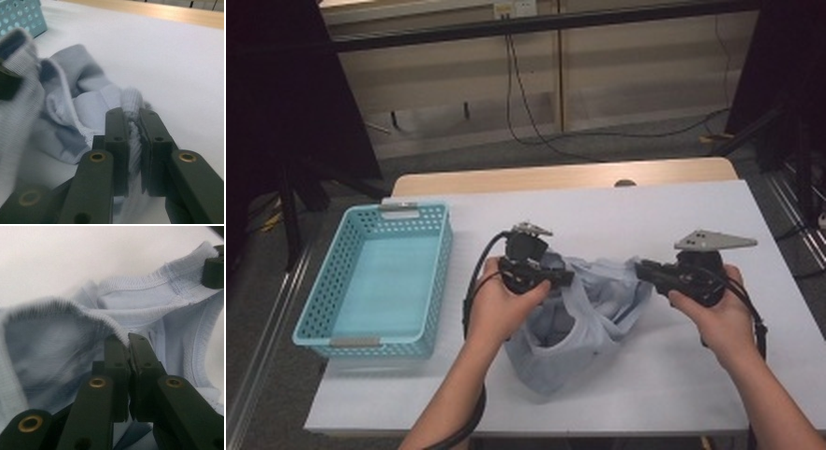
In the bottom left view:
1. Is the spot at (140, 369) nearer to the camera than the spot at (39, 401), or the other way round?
The spot at (140, 369)
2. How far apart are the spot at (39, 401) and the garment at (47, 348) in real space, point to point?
4.4 cm
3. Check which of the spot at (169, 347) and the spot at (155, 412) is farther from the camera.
The spot at (169, 347)
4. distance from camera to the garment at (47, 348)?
13.9 cm
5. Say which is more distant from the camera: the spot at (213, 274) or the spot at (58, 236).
The spot at (58, 236)
